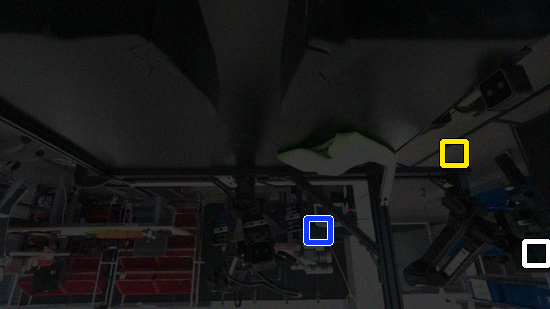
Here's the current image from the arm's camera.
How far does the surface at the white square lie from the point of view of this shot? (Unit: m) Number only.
0.681

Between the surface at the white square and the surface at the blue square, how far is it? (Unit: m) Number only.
1.855

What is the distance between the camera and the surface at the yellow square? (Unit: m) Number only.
3.216

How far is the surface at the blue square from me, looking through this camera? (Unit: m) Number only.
2.465

